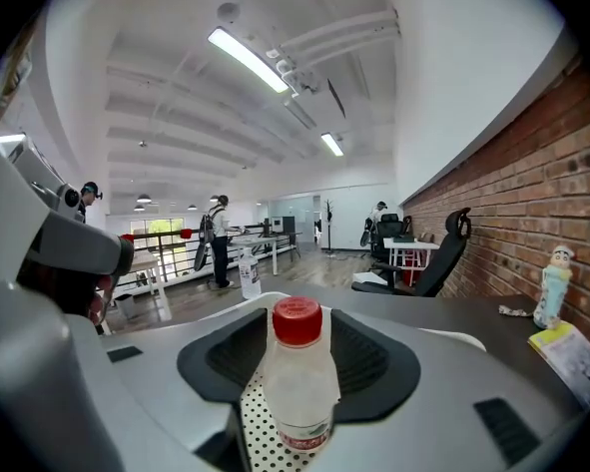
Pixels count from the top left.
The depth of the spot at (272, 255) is 193 in.
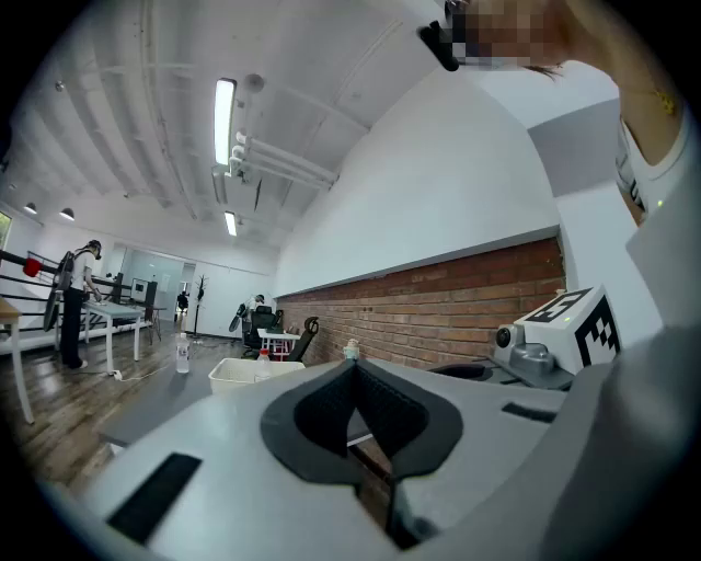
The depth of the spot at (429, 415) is 2 in.
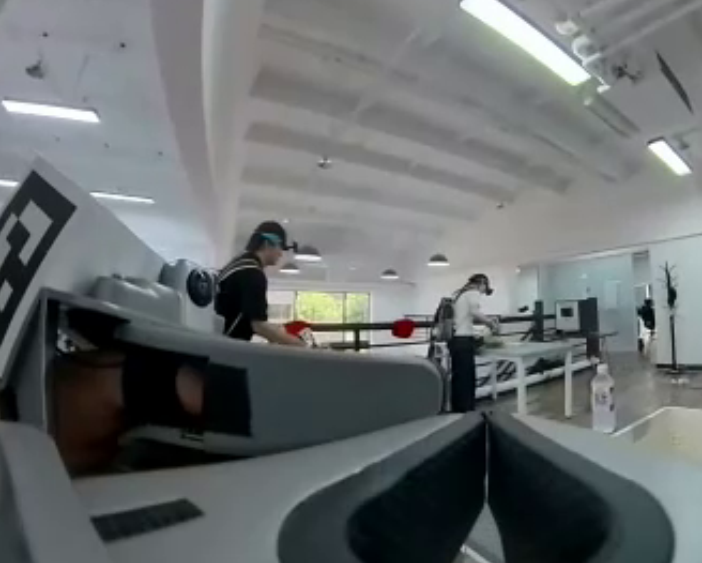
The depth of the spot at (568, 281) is 201 in.
